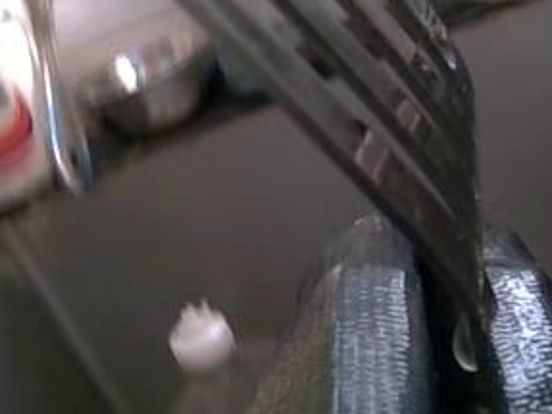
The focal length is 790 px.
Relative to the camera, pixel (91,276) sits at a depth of 0.451 metres.
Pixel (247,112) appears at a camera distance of 0.427 metres.
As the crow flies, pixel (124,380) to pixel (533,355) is 0.442 metres.
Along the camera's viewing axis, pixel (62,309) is 0.451 metres out.
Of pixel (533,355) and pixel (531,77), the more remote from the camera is pixel (531,77).
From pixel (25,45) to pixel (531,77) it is 0.288 metres.
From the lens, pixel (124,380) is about 0.479 metres away.
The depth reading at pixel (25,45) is 0.425 metres.
